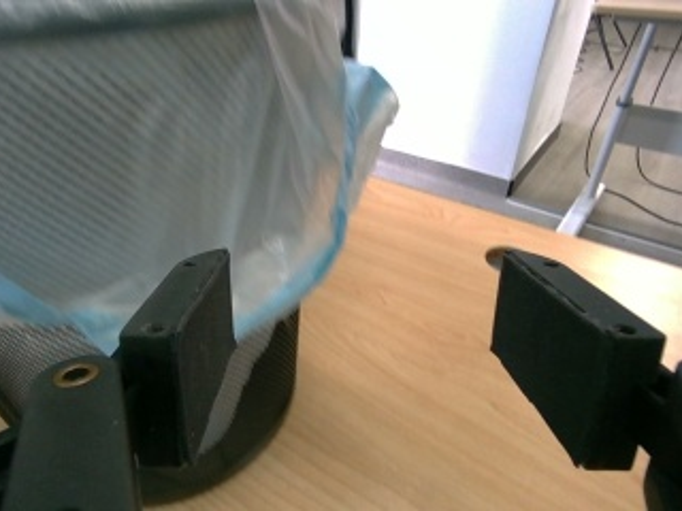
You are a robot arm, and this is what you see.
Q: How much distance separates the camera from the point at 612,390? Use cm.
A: 7.1 centimeters.
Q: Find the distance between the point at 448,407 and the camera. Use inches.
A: 13.1 inches.
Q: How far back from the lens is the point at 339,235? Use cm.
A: 16.9 centimeters.
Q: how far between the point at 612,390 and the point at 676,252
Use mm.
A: 1838 millimeters.
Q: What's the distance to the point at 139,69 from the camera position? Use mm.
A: 124 millimeters.
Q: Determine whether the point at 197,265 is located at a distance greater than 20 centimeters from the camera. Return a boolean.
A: False
